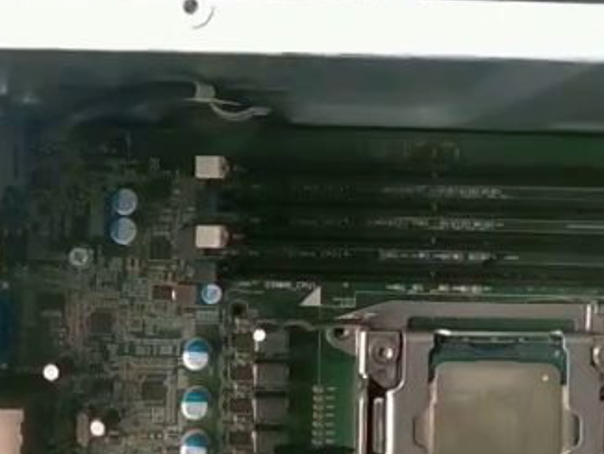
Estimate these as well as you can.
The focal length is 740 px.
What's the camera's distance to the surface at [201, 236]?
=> About 8.3 in.
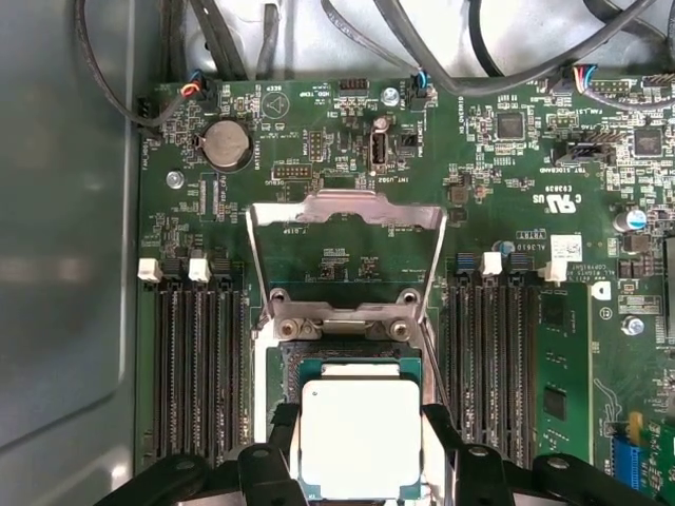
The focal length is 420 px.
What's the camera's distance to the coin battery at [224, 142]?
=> About 7.0 in.
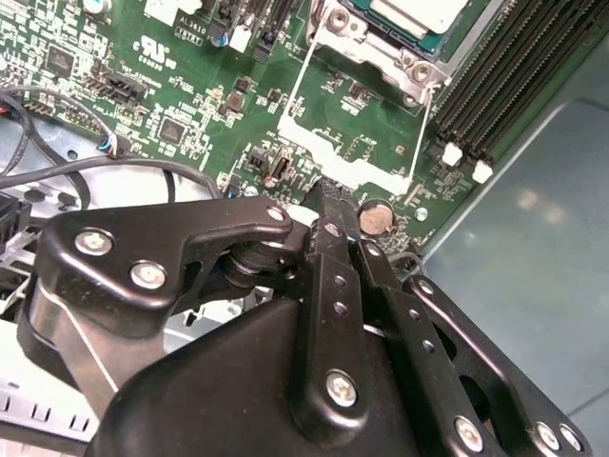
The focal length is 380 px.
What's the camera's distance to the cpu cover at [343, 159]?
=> About 8.1 in.
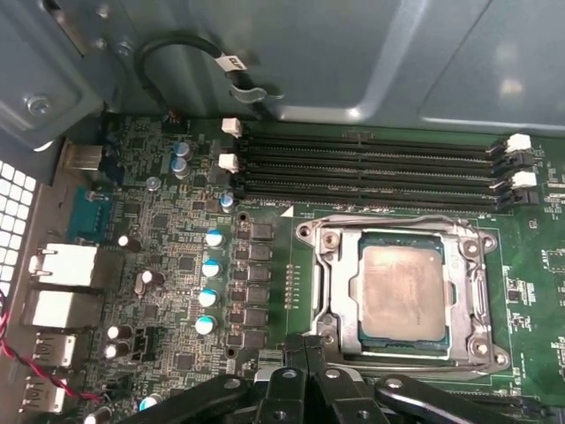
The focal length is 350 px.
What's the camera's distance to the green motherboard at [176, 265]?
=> About 6.9 in.
